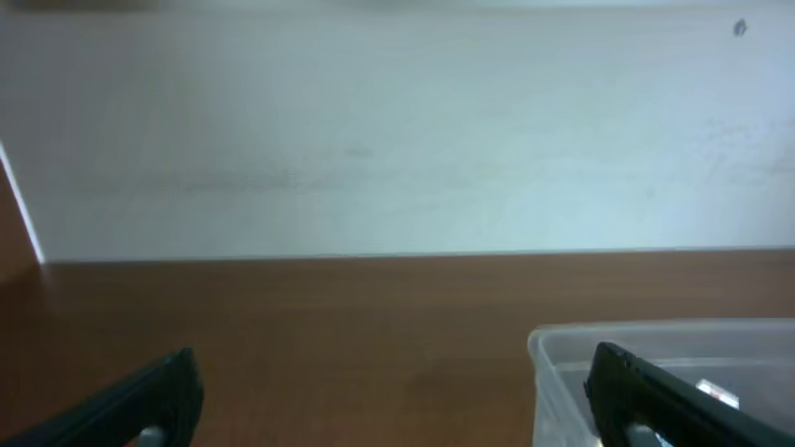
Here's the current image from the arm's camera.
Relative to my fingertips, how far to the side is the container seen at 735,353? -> Right 25.9 centimeters
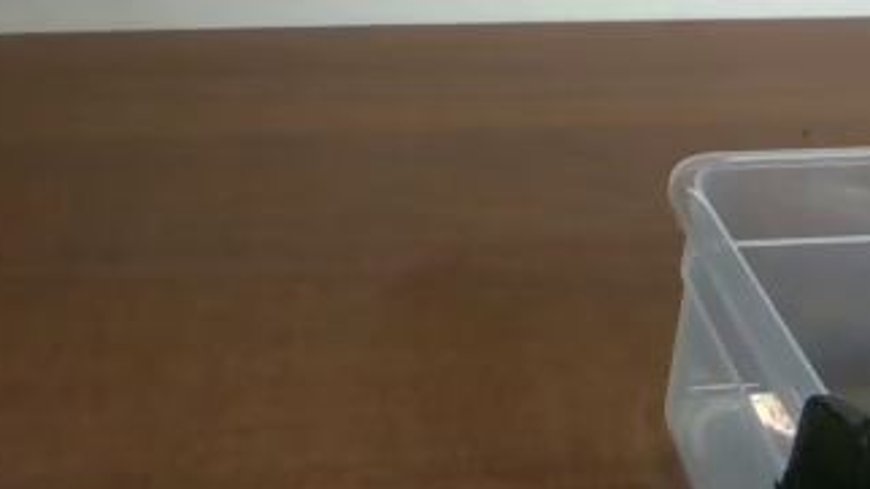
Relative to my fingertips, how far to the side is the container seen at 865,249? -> Right 16.6 centimeters
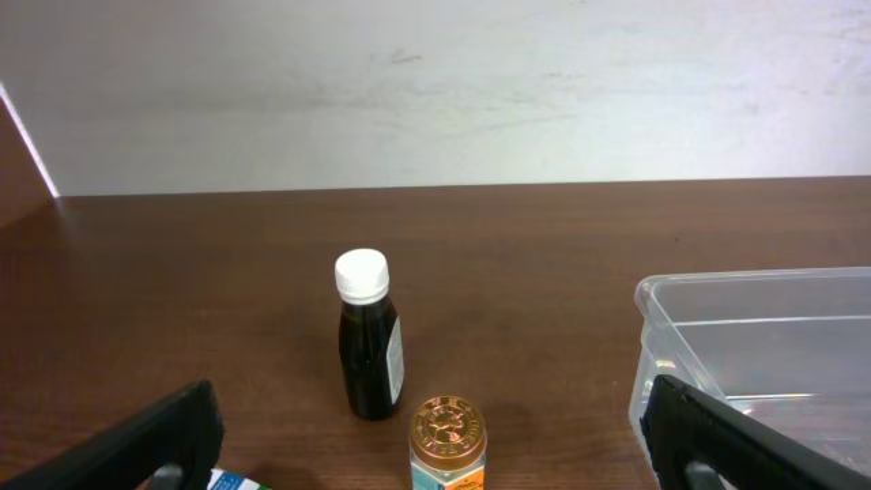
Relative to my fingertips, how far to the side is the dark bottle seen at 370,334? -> Left 3.8 centimeters
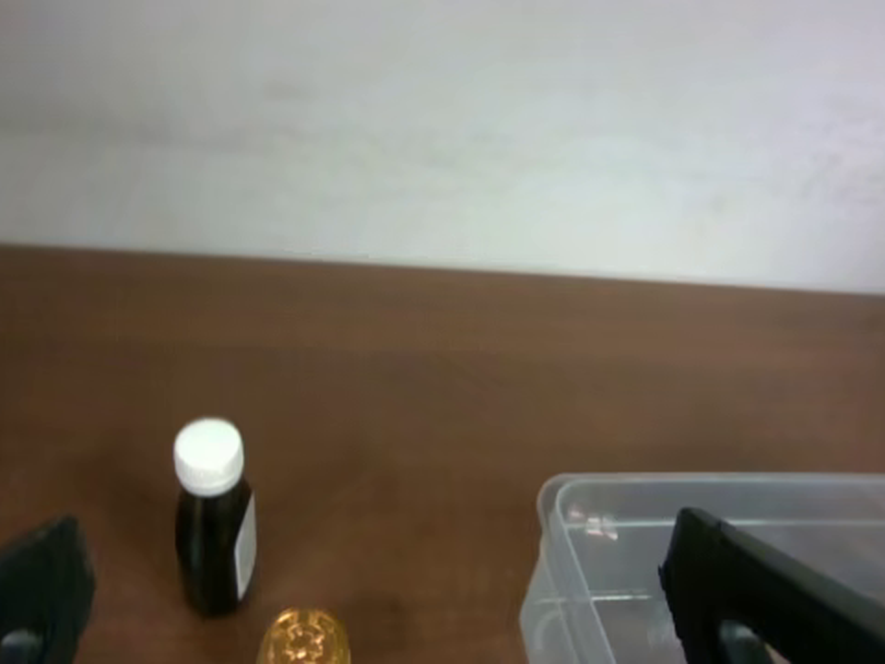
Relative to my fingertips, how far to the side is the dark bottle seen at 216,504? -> Left 7.5 centimeters
